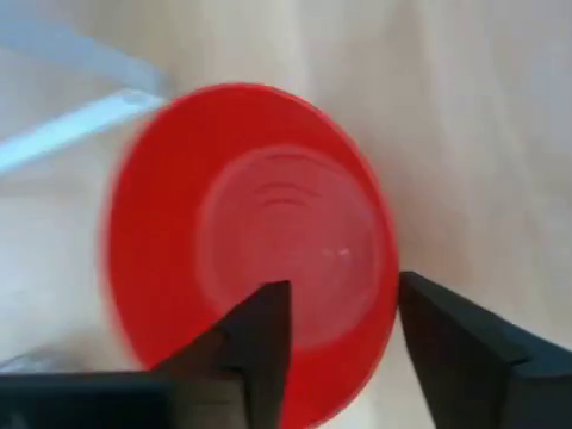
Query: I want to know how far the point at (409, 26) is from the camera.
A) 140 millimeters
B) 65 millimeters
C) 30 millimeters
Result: A)
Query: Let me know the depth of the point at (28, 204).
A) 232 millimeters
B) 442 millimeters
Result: A)
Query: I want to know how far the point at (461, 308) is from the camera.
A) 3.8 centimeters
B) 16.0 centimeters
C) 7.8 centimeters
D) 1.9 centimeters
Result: C)
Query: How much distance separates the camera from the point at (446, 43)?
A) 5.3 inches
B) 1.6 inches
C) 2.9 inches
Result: A)
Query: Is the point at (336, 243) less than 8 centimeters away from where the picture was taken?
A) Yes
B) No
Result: B)
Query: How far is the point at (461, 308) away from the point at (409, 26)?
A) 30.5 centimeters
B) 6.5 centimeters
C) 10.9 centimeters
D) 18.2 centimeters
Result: C)
